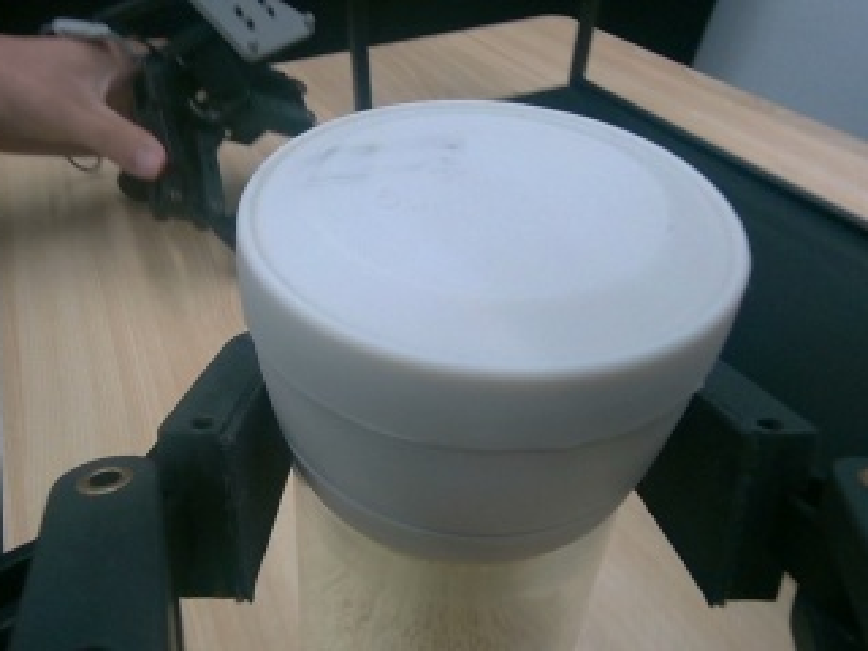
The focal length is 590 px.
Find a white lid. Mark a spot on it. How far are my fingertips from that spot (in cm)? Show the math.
Where the fingertips would meet: at (449, 359), depth ≈ 11.2 cm
White lid: at (492, 256), depth ≈ 6.3 cm
Ahead = object depth - fingertip depth = 6.3 - 11.2 = -4.9 cm
Right of the fingertips ≈ 0.1 cm
Down from the fingertips ≈ -1.4 cm
Distance = √(ahead² + right² + down²) = √((-4.9)² + 0.1² + (-1.4)²) = 5.1 cm
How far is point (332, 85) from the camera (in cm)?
52.4
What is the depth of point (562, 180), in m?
0.07
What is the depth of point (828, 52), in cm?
156.3
